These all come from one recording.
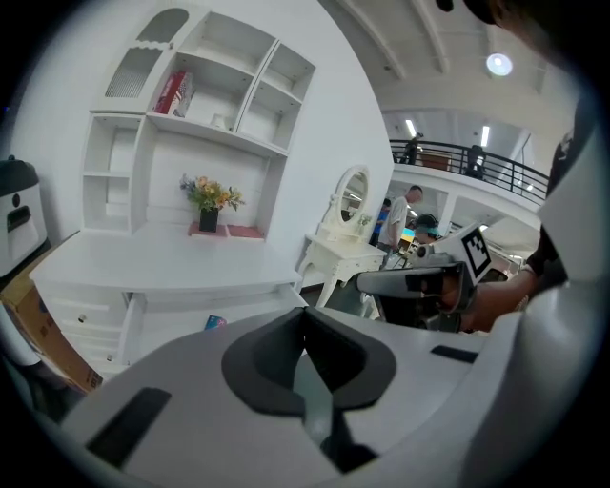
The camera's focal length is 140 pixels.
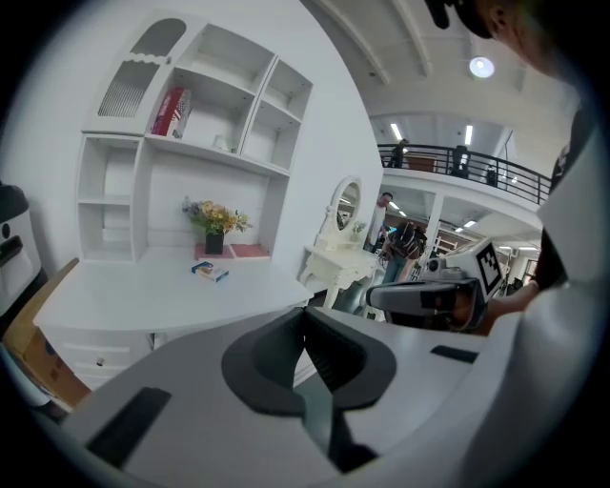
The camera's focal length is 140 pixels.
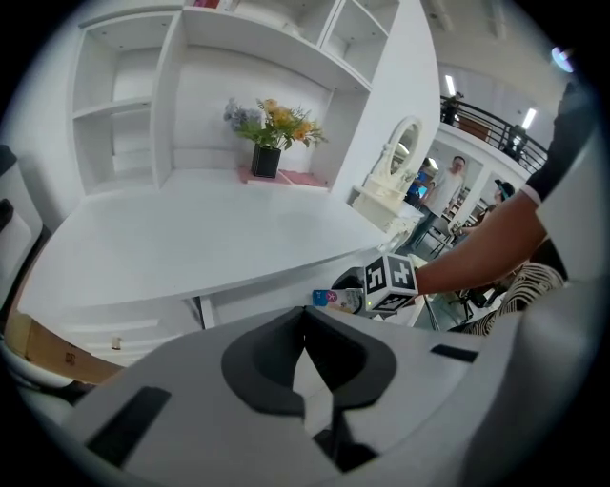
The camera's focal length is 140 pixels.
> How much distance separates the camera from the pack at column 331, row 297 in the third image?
33 centimetres
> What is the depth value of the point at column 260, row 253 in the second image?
89 centimetres
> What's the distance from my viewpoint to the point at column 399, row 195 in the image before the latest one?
426 centimetres
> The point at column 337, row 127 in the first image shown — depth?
110 centimetres
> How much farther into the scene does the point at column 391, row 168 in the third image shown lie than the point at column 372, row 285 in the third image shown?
110 centimetres
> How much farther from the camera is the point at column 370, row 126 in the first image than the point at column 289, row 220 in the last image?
98 centimetres
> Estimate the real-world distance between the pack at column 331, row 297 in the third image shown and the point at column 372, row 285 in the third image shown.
14 centimetres
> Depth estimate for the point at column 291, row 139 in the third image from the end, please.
69 centimetres
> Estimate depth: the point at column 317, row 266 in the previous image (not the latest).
130 centimetres
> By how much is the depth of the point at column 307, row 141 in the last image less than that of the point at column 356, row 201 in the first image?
124 centimetres
